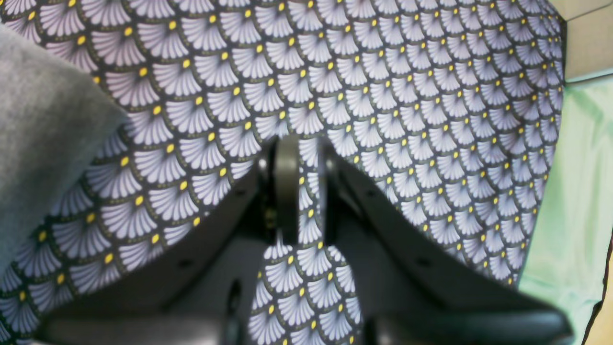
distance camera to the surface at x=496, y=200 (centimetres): 27.6
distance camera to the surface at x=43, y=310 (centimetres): 15.5
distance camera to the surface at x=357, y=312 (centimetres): 22.8
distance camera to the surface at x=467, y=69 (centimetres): 26.7
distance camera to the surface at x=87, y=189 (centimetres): 16.5
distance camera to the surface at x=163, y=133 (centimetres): 18.0
